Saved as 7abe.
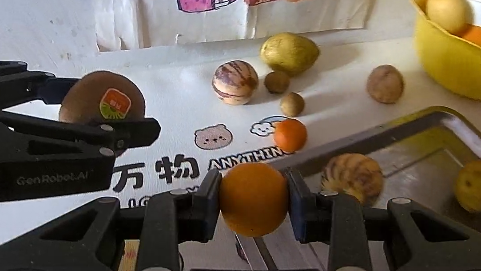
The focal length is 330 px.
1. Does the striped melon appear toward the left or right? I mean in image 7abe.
right
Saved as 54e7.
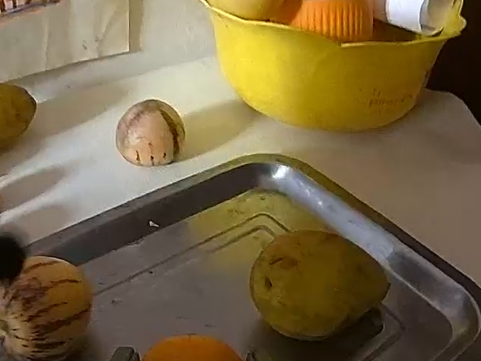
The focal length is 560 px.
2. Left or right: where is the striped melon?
left
